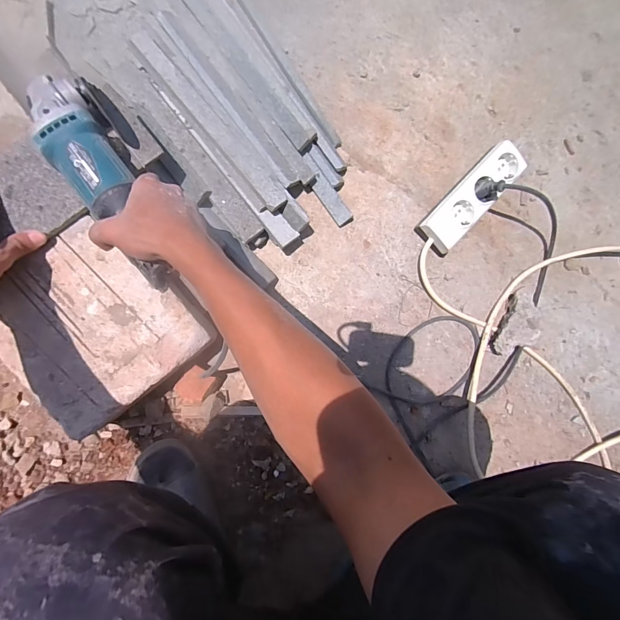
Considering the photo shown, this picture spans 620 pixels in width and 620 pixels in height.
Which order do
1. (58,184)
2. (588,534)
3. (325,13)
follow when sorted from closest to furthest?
(588,534) → (58,184) → (325,13)

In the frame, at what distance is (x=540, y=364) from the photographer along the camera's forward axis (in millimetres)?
570

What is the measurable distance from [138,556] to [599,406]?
27.49 inches

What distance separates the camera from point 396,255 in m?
0.56

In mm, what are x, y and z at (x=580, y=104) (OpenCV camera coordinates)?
(465, -353, 607)

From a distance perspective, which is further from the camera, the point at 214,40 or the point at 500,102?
the point at 500,102

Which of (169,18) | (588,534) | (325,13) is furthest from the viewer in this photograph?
(325,13)

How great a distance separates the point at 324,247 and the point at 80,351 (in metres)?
0.35

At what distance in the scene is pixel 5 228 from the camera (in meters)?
0.40

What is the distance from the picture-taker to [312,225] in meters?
0.55

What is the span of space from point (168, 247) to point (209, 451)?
347 millimetres

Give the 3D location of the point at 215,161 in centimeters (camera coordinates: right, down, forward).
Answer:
(-13.3, -20.9, 49.7)

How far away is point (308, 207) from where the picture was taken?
1.811 ft

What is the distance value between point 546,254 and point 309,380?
52.1cm

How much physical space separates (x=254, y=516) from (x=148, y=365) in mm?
286

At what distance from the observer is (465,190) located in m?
0.53

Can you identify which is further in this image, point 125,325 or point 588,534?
point 125,325

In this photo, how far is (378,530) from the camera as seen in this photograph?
194 millimetres

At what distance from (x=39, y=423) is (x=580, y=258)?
882 mm

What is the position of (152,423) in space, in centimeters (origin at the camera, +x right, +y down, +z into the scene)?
(-22.9, 16.5, 51.2)

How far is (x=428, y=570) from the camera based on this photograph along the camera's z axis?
158mm

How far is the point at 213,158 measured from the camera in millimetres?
497
